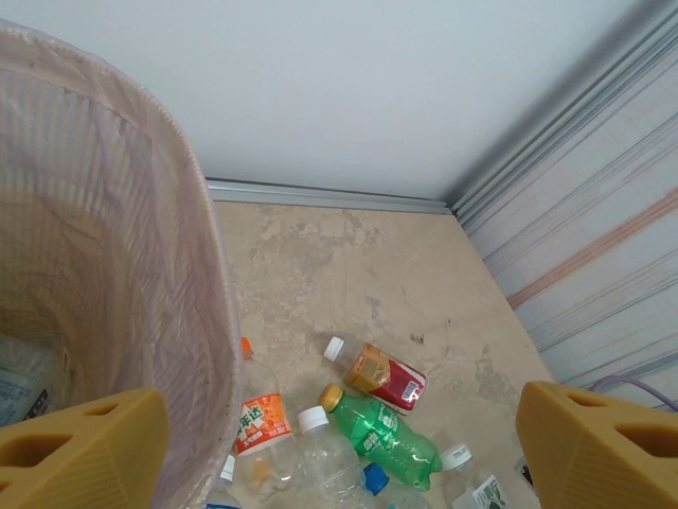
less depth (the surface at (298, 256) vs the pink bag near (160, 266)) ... The pink bag near (160, 266).
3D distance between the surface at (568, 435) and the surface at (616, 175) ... 88 cm.
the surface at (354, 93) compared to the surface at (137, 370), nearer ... The surface at (137, 370).
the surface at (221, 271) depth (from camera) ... 18 cm.
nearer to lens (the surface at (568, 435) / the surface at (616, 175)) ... The surface at (568, 435).
